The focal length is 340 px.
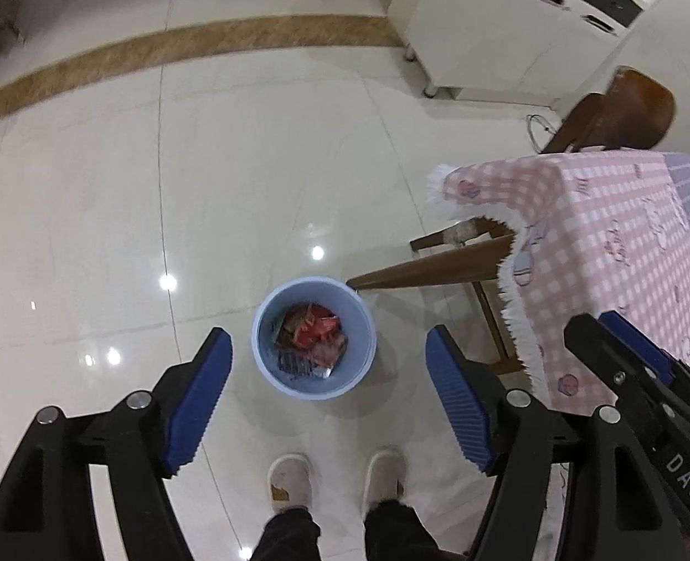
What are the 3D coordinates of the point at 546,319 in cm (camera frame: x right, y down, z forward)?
(22.1, 4.7, 32.7)

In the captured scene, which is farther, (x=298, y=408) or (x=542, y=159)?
(x=298, y=408)

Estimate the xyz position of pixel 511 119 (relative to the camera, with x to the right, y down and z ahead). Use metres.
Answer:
(0.787, -0.724, 1.327)

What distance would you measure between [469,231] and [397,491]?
0.690 meters

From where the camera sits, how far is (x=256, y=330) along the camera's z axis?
2.082ft

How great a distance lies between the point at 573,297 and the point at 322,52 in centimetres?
132.6

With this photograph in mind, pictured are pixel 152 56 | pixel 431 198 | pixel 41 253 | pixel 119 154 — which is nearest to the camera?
pixel 431 198

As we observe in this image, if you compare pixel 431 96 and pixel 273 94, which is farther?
pixel 431 96

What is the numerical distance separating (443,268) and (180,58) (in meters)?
1.248

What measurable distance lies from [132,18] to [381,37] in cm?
122.1

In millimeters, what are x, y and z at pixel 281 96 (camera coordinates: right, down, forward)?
(-223, -646, 1066)

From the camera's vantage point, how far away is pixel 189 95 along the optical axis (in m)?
0.988

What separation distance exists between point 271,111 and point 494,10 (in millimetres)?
847

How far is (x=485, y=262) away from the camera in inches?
18.61

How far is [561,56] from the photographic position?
3.321 feet

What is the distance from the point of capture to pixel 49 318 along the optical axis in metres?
0.730

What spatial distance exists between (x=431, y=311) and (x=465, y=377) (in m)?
0.943

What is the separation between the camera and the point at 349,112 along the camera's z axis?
1113 mm

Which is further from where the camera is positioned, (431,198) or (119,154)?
(119,154)

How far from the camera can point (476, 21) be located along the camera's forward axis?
2.693 ft

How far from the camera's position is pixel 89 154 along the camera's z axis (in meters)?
0.858

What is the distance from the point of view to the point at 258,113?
3.379 ft

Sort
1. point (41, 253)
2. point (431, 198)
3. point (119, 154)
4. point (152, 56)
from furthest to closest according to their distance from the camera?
point (152, 56), point (119, 154), point (41, 253), point (431, 198)
